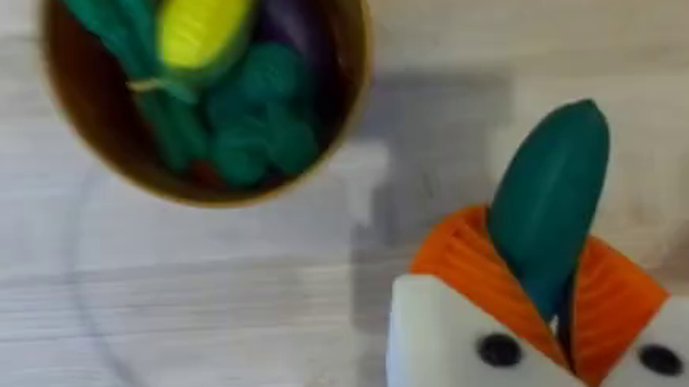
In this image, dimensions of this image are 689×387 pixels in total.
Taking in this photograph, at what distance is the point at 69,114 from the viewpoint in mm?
248

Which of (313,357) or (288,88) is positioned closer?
(288,88)

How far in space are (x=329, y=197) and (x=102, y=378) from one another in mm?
178

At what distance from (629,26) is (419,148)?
0.144m

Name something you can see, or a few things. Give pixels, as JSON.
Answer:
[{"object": "bucket", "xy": [350, 64]}, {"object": "vegetable", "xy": [550, 205]}]

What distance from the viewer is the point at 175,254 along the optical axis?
353 mm

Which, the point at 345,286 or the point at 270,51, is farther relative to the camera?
the point at 345,286

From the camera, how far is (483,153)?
347 mm

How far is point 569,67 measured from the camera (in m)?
0.342

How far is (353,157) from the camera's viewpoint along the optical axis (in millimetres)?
348

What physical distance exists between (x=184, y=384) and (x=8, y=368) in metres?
0.106

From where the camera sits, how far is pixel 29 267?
35.5cm

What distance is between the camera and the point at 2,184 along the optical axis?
35.1cm

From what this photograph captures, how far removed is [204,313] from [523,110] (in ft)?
0.753

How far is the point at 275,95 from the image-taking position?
0.857 feet

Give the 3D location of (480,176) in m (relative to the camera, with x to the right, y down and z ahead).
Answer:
(0.083, -0.010, 0.348)

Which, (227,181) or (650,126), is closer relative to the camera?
(227,181)

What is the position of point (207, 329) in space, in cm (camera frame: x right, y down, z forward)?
(-8.4, 8.3, 35.6)
